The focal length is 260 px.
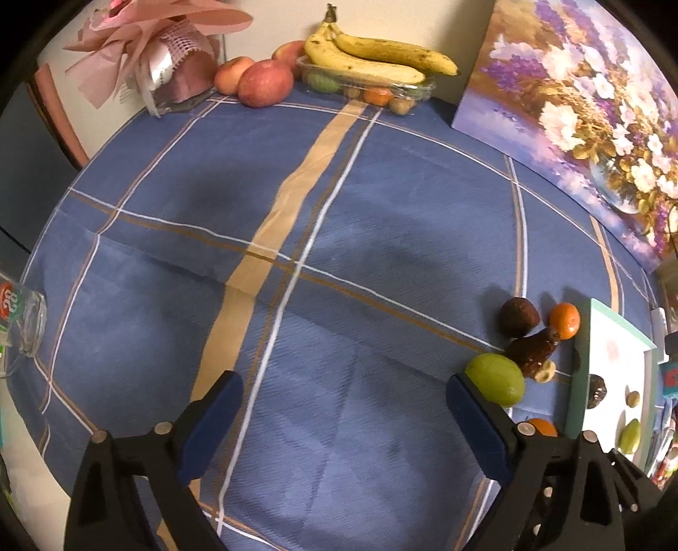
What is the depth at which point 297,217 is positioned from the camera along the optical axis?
207mm

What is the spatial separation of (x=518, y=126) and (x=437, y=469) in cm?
41.7

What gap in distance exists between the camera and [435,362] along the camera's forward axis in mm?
179

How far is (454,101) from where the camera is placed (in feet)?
1.055

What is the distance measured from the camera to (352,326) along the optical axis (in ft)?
0.597

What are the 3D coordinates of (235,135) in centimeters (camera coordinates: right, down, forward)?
(-12.6, -19.0, 24.4)

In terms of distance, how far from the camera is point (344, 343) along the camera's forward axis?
0.583 ft

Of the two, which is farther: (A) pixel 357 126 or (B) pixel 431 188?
(A) pixel 357 126

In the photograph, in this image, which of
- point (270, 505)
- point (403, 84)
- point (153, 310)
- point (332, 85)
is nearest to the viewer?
point (270, 505)

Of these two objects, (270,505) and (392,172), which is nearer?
(270,505)

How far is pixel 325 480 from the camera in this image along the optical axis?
0.472ft

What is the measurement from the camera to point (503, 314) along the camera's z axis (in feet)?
0.605

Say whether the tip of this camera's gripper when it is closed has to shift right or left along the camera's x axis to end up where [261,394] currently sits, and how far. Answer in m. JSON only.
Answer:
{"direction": "left", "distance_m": 0.054}

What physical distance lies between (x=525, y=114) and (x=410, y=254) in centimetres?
29.3

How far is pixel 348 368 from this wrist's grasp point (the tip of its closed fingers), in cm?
4.4

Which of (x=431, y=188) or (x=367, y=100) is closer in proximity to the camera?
(x=431, y=188)

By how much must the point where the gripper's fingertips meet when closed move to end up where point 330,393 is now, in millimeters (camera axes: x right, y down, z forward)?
(-8, 29, 35)

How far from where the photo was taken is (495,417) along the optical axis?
0.076 meters

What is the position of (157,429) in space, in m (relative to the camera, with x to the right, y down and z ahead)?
(-0.062, 0.044, 0.062)

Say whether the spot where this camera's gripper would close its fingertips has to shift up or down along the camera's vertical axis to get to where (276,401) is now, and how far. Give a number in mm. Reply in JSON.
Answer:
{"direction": "down", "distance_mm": 34}

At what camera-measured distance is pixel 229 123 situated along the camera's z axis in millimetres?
254

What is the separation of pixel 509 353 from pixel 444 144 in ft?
0.843

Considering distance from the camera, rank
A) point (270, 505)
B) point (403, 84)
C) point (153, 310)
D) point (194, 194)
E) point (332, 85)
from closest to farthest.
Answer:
point (270, 505)
point (153, 310)
point (194, 194)
point (403, 84)
point (332, 85)

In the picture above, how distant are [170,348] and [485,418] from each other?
20.0cm

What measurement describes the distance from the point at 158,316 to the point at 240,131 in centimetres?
22.9

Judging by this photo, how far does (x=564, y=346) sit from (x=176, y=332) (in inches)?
14.05

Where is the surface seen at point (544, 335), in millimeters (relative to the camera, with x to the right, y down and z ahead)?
(145, 27, 144)
